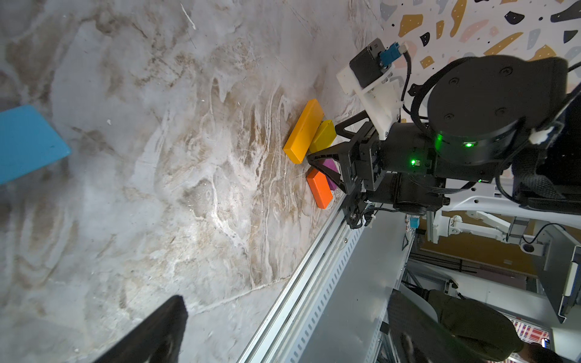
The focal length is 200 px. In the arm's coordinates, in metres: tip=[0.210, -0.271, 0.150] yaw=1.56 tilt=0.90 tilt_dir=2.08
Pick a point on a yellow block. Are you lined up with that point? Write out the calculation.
Yellow block: at (295, 148)
Going straight down, the gripper lands at: (178, 240)
Offset right in the picture ≈ 0.143 m
Offset up in the picture ≈ 0.088 m
Picture right, in the arm's axes = (cos(yaw), sin(yaw)) = (cos(1.56), sin(1.56)) = (0.011, 1.000)
Picture up, in the arm's axes = (-sin(yaw), cos(yaw)) = (-1.000, 0.011)
Move = offset right × picture right + offset up × picture up = 0.143 × (0.011, 1.000) + 0.088 × (-1.000, 0.011) = (-0.086, 0.144) m
New position = tip + move = (0.210, -0.271) + (-0.086, 0.144) = (0.124, -0.127) m
Length of the move = √((-0.086)² + 0.144²) = 0.168 m
Lined up (within 0.02 m)? 0.168 ≥ 0.02, so no
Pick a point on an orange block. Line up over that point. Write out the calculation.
Orange block: at (317, 182)
Going straight down, the gripper lands at: (178, 240)
Offset right in the picture ≈ 0.197 m
Offset up in the picture ≈ 0.043 m
Picture right, in the arm's axes = (cos(yaw), sin(yaw)) = (cos(1.56), sin(1.56)) = (0.011, 1.000)
Picture up, in the arm's axes = (-sin(yaw), cos(yaw)) = (-1.000, 0.011)
Move = offset right × picture right + offset up × picture up = 0.197 × (0.011, 1.000) + 0.043 × (-1.000, 0.011) = (-0.041, 0.197) m
New position = tip + move = (0.210, -0.271) + (-0.041, 0.197) = (0.169, -0.074) m
Length of the move = √((-0.041)² + 0.197²) = 0.201 m
Lined up before moving (within 0.02 m)? 0.201 ≥ 0.02, so no
